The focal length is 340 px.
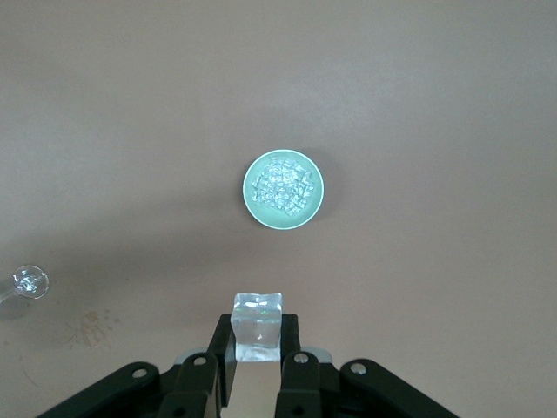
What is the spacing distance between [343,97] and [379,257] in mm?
298

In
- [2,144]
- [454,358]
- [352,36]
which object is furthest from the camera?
[454,358]

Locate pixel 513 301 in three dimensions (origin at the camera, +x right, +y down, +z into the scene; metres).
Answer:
(0.455, 0.178, 0.650)

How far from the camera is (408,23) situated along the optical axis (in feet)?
1.811

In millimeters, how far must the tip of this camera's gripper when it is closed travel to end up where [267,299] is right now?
17

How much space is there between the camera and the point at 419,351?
674mm

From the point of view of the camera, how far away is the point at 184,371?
110 mm

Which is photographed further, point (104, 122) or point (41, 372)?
point (41, 372)

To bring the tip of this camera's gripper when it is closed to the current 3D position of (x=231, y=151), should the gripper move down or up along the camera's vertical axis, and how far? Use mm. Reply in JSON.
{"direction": "up", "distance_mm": 165}

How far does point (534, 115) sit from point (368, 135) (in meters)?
0.289

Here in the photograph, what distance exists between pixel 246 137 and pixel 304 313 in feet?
1.158

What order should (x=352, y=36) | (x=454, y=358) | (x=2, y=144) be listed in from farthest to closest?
(x=454, y=358) → (x=2, y=144) → (x=352, y=36)

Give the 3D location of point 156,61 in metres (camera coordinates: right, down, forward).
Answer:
(-0.211, -0.253, 0.569)

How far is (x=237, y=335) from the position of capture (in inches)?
5.74

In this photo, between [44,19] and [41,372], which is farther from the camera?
[41,372]

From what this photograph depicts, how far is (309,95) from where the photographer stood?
57.8 centimetres

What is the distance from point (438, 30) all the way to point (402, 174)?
24.3cm

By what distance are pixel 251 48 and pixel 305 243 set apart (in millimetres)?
354

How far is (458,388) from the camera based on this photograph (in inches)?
27.23

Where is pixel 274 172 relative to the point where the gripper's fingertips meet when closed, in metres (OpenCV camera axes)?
(0.001, -0.124, 0.415)

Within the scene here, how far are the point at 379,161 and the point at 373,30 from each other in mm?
217

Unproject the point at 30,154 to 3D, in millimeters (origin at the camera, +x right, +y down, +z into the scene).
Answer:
(-452, -101, 603)

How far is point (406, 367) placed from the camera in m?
0.683

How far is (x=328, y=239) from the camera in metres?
0.629

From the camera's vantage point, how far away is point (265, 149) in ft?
1.959

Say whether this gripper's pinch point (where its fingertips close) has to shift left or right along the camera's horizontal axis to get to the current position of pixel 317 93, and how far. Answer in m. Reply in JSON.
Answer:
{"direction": "right", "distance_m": 0.074}
